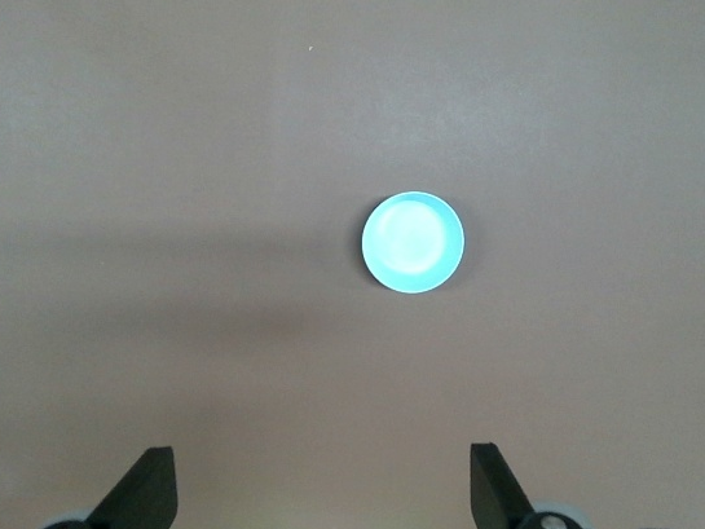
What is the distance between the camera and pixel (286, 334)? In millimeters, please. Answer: 660 mm.
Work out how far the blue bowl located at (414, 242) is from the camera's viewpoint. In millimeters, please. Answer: 632 mm.
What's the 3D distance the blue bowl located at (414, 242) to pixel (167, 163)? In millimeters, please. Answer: 321 mm.
